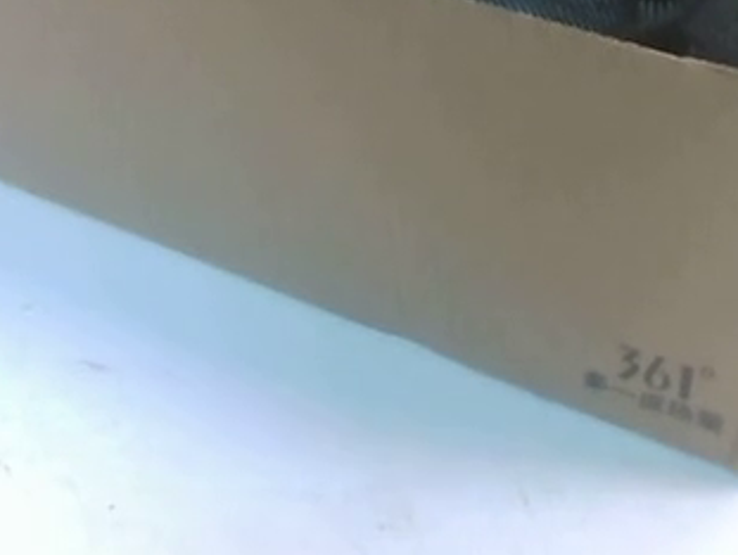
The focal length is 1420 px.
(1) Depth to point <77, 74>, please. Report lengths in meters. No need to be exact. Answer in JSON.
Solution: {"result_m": 0.42}
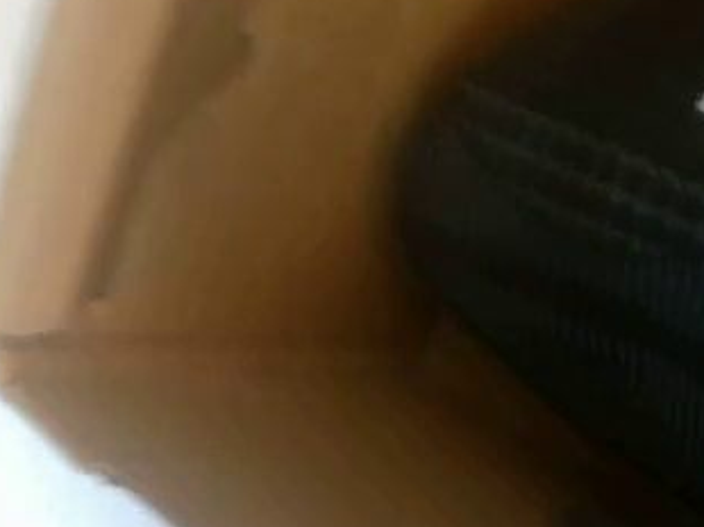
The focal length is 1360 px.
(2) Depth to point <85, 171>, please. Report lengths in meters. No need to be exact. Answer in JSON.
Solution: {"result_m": 0.23}
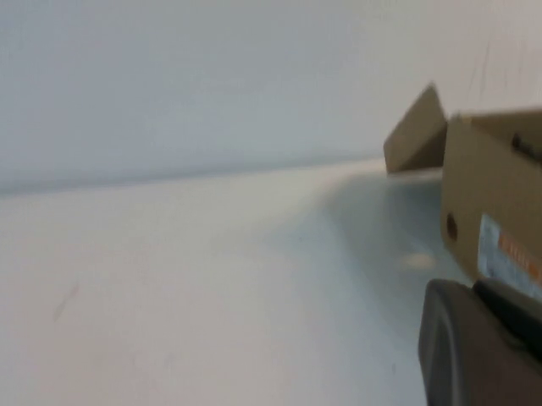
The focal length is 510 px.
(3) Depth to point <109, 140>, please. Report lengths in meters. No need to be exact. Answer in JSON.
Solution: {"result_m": 0.68}
